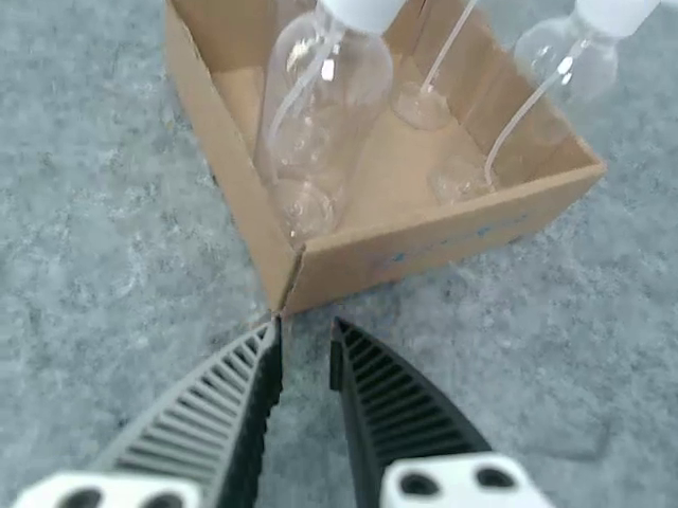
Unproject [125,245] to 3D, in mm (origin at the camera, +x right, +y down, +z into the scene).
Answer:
(-81, -5, 184)

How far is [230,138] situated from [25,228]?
86mm

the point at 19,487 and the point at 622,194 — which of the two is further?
the point at 622,194

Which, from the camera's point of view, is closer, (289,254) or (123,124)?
(289,254)

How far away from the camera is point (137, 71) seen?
0.737 ft

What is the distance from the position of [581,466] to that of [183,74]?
22.3 cm

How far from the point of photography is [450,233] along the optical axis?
0.567ft

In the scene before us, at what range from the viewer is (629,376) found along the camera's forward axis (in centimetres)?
20.2

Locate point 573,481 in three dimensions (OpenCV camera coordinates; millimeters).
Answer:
(87, 83, 177)

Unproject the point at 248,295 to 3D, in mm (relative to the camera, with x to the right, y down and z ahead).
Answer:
(-34, 15, 184)

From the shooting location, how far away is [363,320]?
0.622 ft

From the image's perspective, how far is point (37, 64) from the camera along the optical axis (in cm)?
21.8

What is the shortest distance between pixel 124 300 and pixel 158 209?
0.04 m

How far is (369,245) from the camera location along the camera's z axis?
0.492ft

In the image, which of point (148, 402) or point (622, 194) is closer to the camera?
point (148, 402)

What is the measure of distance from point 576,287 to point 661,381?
0.05m

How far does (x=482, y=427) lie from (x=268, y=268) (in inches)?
3.92

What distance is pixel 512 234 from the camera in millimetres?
210

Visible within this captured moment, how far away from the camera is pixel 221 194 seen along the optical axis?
20.1 centimetres

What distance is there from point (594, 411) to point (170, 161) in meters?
0.20

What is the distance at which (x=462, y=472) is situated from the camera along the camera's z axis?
2.97 inches
